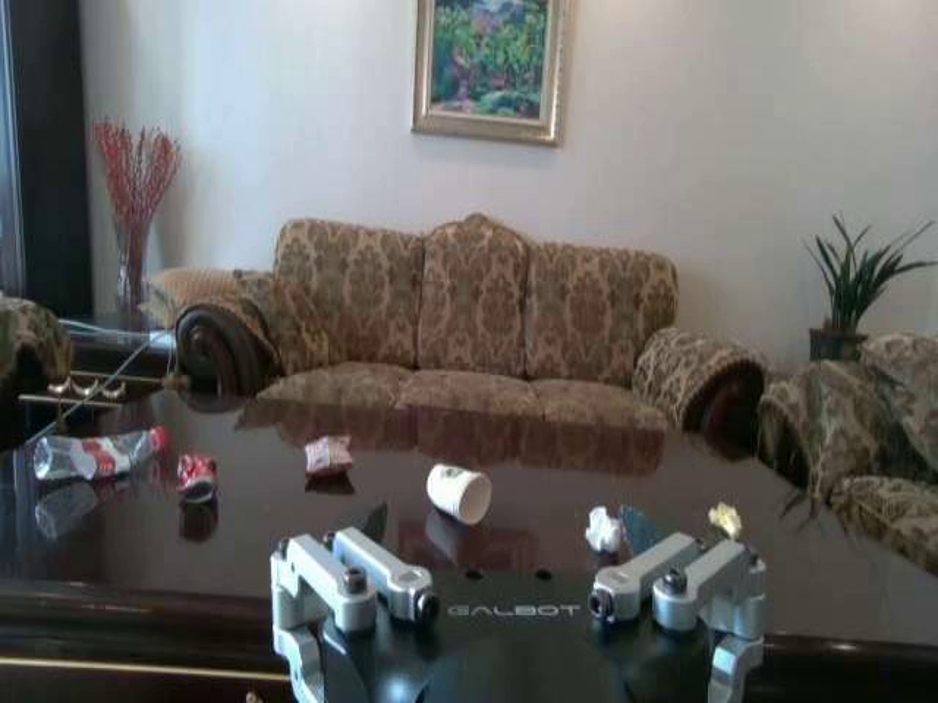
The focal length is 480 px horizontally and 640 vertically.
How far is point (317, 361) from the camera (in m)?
2.078
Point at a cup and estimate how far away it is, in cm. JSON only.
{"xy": [460, 491], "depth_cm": 79.6}
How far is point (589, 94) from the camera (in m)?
2.616
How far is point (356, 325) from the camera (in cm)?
236.6
